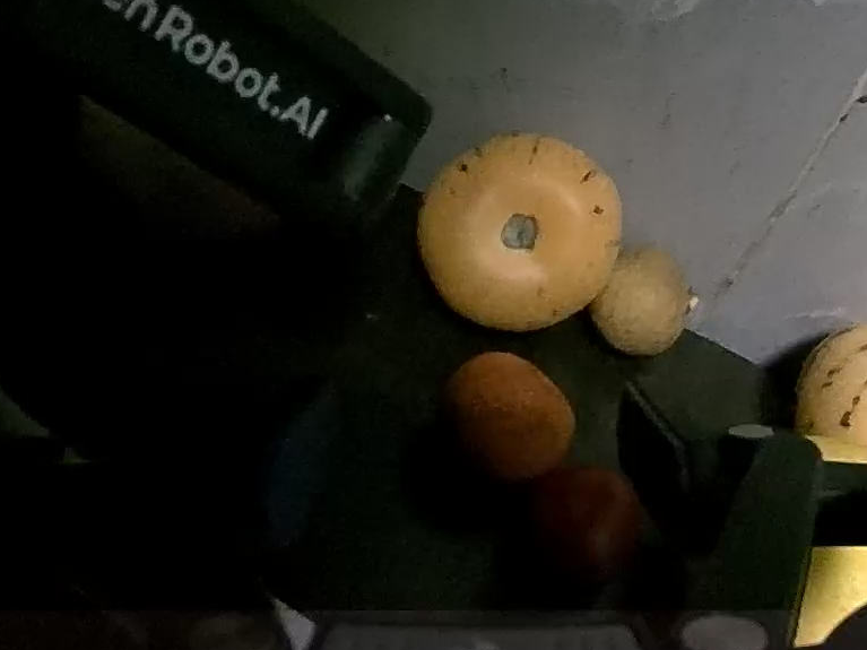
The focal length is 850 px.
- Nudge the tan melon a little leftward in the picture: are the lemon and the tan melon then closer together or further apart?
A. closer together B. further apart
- B
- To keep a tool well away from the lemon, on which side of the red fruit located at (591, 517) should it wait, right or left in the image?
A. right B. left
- B
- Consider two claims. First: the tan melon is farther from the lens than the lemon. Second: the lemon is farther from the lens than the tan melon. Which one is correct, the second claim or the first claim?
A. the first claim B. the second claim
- A
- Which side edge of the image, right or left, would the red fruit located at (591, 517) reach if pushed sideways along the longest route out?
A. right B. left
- B
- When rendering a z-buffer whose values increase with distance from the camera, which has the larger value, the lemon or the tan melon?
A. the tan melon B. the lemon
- A
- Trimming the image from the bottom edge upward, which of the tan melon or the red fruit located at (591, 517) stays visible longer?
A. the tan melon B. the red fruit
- A
